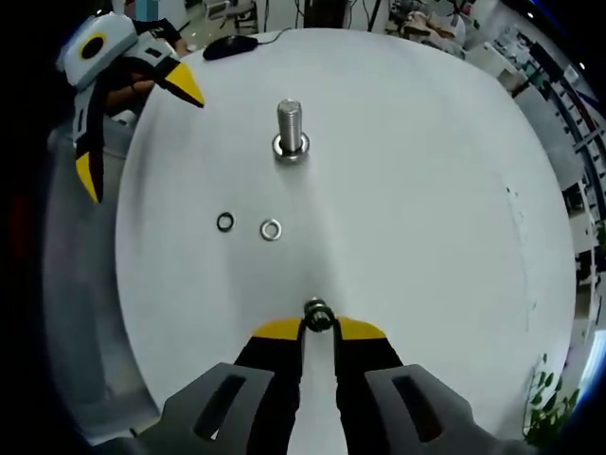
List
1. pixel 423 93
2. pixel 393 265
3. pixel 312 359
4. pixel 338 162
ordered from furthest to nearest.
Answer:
1. pixel 423 93
2. pixel 338 162
3. pixel 393 265
4. pixel 312 359

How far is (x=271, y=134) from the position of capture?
0.20 meters

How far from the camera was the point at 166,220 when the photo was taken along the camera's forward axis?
0.17 meters

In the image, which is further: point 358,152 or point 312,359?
point 358,152

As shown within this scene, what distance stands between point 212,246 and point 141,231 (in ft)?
0.34

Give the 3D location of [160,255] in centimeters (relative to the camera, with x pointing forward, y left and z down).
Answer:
(16.4, 15.4, 2.5)

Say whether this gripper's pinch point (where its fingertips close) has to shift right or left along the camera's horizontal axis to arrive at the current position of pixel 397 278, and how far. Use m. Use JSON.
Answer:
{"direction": "right", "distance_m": 0.076}

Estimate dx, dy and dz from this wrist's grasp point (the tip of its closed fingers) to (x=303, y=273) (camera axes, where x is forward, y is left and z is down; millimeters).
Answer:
(42, 10, -26)

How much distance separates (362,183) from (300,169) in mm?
62

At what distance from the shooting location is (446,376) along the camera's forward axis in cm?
14.3

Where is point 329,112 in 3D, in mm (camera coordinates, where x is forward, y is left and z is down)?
(210, -24, -143)

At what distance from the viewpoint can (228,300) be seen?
0.16 meters

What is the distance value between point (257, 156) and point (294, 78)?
15.0 centimetres

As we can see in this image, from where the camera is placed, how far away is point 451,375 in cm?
14.3

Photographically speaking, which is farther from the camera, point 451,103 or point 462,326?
point 451,103

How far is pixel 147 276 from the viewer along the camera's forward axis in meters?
0.16

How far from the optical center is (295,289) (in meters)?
0.16

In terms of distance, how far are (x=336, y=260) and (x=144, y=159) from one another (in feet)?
0.91

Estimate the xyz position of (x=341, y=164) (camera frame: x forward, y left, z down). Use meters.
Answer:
(0.193, -0.031, -0.067)

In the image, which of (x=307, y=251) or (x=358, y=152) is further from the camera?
(x=358, y=152)

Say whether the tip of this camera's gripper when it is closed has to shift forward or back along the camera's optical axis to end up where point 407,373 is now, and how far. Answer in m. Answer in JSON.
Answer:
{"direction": "back", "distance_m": 0.076}

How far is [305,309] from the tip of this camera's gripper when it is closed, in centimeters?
3.4

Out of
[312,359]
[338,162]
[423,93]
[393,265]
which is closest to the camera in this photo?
[312,359]

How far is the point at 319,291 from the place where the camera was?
0.539 feet

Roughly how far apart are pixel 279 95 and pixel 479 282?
13.42 inches

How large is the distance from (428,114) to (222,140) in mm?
286

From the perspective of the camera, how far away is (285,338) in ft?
0.26
